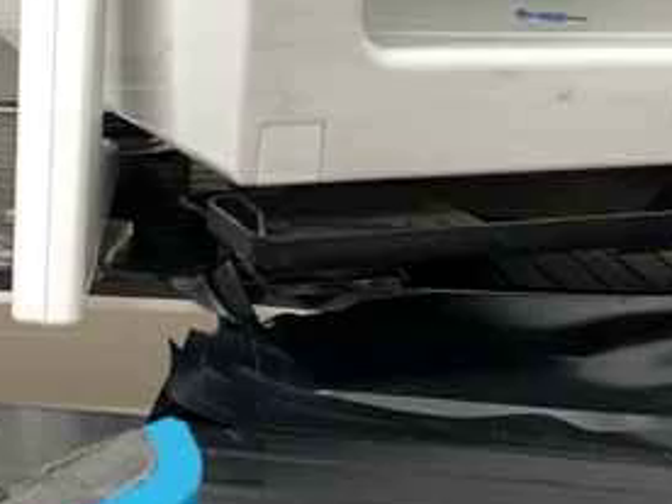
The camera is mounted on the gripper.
Operator: What's the z-distance of point [57, 234] from the camera? Measure in inches. Answer in a sentence.
Robot: Along the camera's viewing axis, point [57, 234] is 9.0 inches out.
Operator: What's the camera's distance to point [96, 157]? Measure in inches. Answer in a sentence.
Robot: The photo places point [96, 157] at a depth of 9.2 inches.
Operator: Determine whether point [1, 458] is positioned at a distance of less than 3 inches from the camera. (Y/N)
Robot: N.
Operator: Point [305, 247] is how far from the camera? Measure in inches. Answer in a sentence.
Robot: Point [305, 247] sits 10.8 inches from the camera.
Operator: Which is closer: point [232, 310], point [54, 164]? Answer in a sentence.
Robot: Between point [54, 164] and point [232, 310], the nearer to the camera turns out to be point [54, 164].
Operator: What distance is there between point [232, 310] and point [54, 164]? Measure in inches. Answer in a sentence.
Robot: A string stretched from point [232, 310] to point [54, 164] would measure 3.1 inches.
Operator: What's the camera depth reading for point [32, 103]? Measure in inches. Answer in a sentence.
Robot: Along the camera's viewing axis, point [32, 103] is 8.9 inches out.
Operator: In three-dimensional space, how far apart are point [305, 247] and point [57, 234]? Measure in inches. Answer in a sentence.
Robot: Point [305, 247] and point [57, 234] are 2.7 inches apart.
